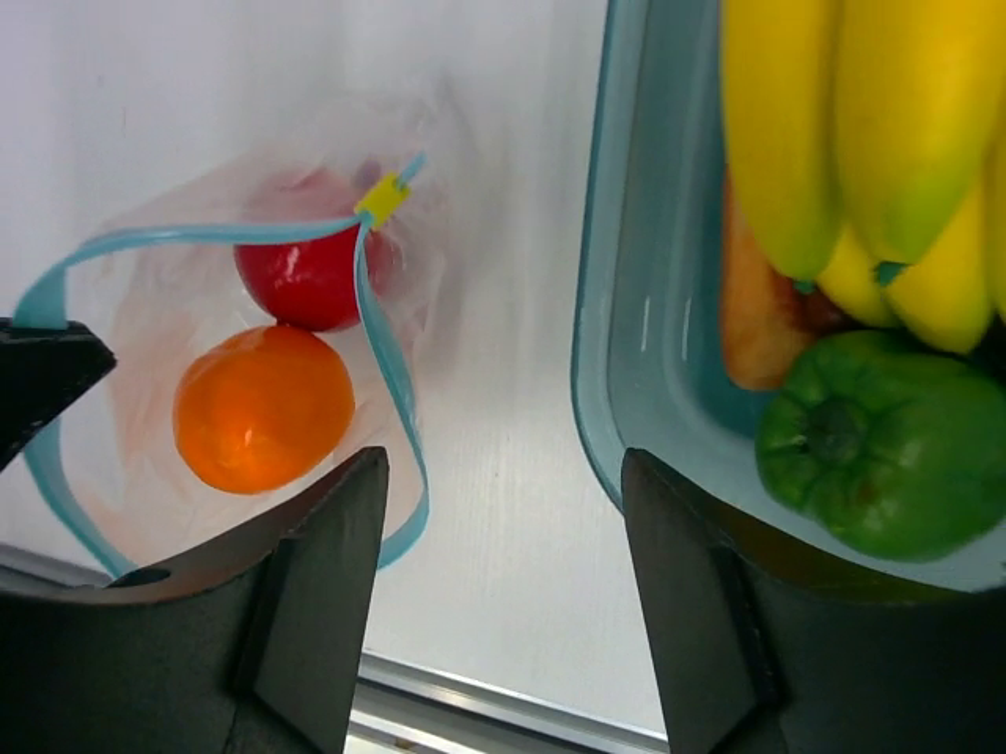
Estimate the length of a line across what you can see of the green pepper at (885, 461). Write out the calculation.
Actual size ≈ 7.1 cm
Endpoints: (851, 547), (930, 352)
Size in pixels = √((930 - 851)² + (547 - 352)²) = 210 px
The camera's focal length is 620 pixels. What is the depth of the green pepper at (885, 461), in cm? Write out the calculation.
Depth = focal length × actual size / size in pixels = 620 × 7.1 / 210 = 21.0 cm
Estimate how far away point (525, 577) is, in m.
0.34
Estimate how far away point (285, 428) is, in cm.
23.9
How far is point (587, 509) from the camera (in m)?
0.32
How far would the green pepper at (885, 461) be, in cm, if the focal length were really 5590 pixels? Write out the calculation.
Depth = focal length × actual size / size in pixels = 5590 × 7.1 / 210 = 189.0 cm
